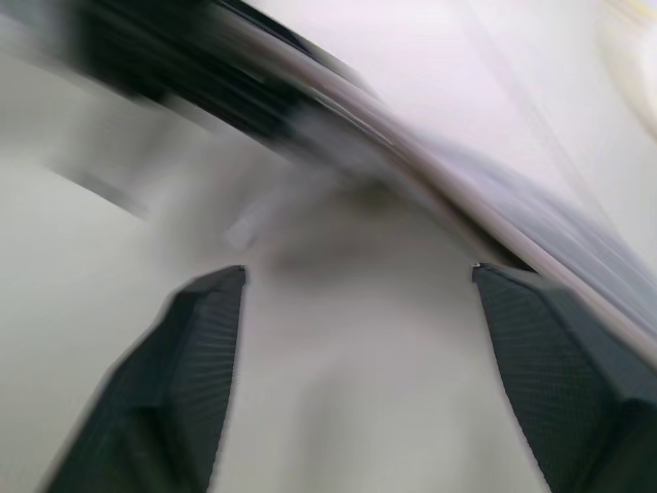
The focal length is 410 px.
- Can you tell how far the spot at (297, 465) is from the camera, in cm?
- 12.6 centimetres
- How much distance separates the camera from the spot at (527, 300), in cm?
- 7.6 centimetres
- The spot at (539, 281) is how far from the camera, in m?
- 0.079 metres
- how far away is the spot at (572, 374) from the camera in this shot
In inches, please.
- 2.5 inches
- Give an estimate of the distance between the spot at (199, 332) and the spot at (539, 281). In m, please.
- 0.065 metres
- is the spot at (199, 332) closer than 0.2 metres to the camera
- Yes
